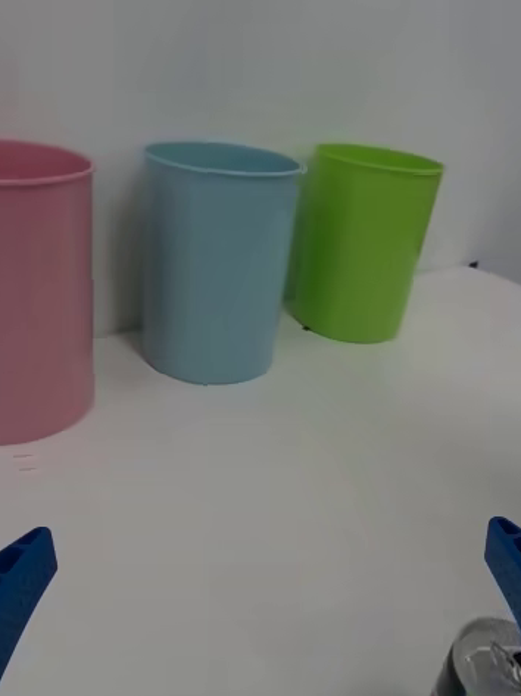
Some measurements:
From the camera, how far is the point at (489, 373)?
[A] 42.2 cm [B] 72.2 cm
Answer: B
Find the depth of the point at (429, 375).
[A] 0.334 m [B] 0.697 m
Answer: B
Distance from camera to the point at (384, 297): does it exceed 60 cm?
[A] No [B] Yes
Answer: B
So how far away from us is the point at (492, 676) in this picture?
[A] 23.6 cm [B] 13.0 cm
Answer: A
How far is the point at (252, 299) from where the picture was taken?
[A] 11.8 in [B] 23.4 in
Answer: B
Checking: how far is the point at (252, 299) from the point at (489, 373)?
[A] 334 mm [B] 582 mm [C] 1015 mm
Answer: A
